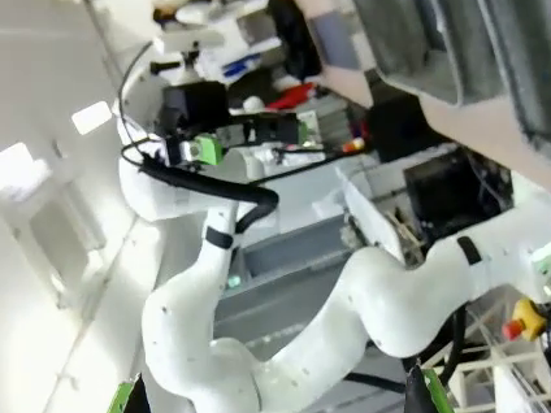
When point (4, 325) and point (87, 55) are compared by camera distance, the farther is point (87, 55).
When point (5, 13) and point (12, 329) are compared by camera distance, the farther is point (5, 13).
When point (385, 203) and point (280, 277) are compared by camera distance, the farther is point (280, 277).
